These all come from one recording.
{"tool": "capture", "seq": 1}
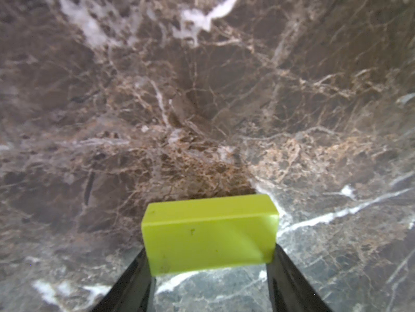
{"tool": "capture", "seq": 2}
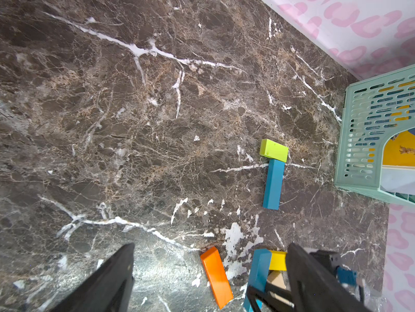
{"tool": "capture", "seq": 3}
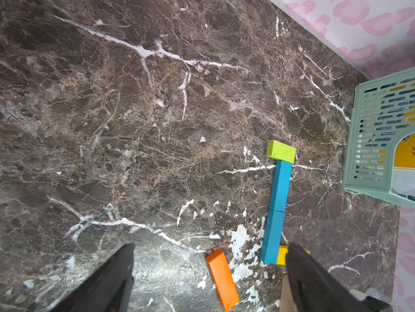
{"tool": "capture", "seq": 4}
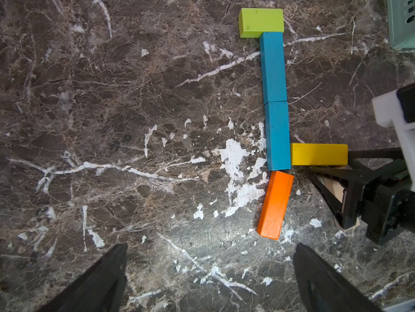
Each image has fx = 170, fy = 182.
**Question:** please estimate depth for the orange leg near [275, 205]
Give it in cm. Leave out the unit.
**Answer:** 24.8

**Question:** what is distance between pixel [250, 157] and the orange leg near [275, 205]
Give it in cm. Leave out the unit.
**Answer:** 7.4

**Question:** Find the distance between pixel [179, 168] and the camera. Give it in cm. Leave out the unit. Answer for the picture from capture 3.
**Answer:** 26.8

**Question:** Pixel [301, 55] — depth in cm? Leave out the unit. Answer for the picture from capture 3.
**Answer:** 37.7

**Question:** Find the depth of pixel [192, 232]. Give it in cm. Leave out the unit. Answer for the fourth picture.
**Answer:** 24.5

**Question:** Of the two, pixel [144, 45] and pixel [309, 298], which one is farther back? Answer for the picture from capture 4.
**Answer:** pixel [144, 45]

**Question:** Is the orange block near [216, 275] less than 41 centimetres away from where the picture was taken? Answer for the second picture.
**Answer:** yes

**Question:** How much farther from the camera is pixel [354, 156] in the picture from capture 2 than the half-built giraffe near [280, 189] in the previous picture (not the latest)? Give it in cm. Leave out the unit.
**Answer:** 9.0

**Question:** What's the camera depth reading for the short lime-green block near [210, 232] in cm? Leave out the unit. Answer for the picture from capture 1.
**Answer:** 7.9

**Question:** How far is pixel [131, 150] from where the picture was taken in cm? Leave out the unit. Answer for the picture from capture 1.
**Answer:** 8.2

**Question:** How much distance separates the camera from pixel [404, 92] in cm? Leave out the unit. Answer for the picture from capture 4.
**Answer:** 14.7

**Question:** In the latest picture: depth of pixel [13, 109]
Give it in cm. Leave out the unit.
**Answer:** 21.5

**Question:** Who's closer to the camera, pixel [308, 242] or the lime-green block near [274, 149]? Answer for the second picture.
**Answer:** lime-green block near [274, 149]

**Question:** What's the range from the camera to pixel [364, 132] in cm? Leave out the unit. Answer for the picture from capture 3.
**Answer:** 41.9

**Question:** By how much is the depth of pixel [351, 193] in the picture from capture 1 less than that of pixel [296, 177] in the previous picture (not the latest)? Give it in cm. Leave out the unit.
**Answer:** 26.4

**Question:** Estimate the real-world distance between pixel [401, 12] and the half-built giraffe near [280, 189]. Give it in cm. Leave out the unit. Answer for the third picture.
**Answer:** 42.4

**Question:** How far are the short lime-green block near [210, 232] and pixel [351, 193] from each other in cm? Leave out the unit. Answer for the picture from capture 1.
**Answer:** 9.3

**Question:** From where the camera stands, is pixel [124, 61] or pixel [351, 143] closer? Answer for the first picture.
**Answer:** pixel [124, 61]

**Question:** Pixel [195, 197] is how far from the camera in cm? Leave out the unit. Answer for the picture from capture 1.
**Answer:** 9.3

